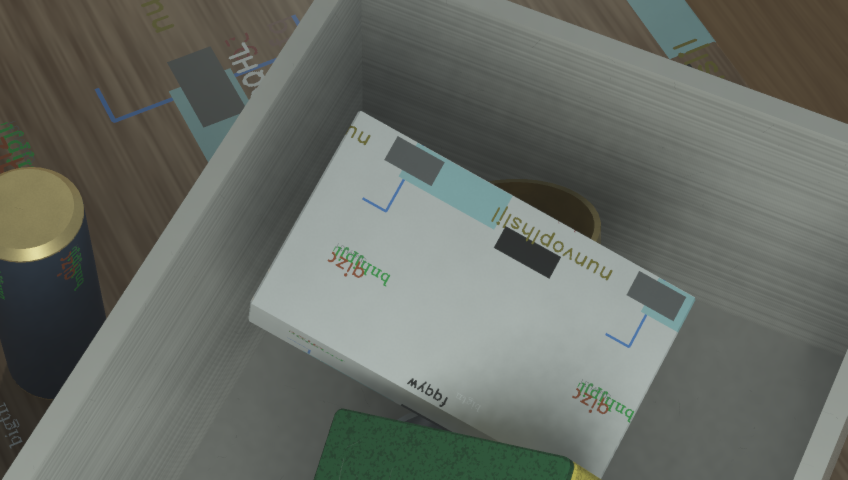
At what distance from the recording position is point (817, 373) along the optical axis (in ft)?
3.607

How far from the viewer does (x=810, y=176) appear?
1.003 meters

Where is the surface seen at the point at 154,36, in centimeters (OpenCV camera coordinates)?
(-15.3, -11.5, 122.1)

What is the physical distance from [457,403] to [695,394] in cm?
22.5

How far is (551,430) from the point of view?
905 mm

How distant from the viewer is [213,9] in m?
1.232

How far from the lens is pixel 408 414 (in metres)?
1.048

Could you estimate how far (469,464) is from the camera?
86.0cm

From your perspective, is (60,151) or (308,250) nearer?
(308,250)

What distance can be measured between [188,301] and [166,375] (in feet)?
0.121

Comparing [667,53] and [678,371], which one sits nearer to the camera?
[678,371]

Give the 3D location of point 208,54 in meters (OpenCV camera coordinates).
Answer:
(-0.121, -0.104, 1.214)

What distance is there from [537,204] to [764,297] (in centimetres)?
13.3

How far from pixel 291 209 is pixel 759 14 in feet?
4.266

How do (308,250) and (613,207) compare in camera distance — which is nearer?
(308,250)

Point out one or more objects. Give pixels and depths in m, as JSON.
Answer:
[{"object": "can", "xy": [45, 279], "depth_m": 0.993}]

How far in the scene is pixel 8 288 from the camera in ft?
3.279

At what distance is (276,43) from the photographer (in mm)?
1219
